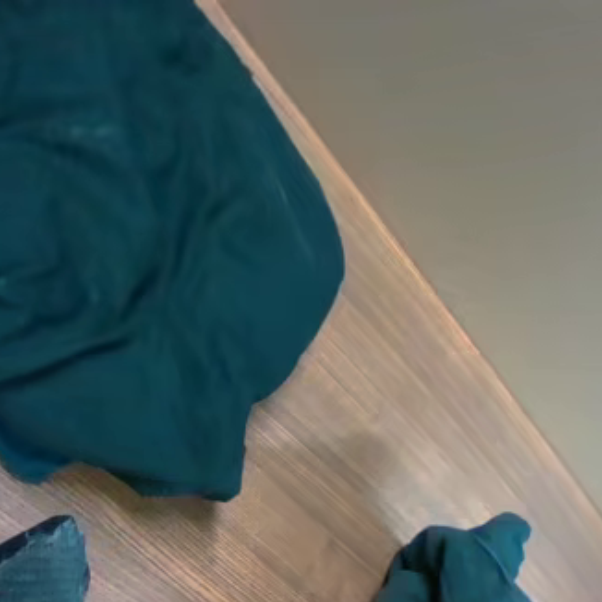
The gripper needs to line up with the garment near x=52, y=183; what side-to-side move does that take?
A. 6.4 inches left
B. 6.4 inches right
A
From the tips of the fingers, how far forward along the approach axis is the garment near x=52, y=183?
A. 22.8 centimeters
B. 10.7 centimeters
A
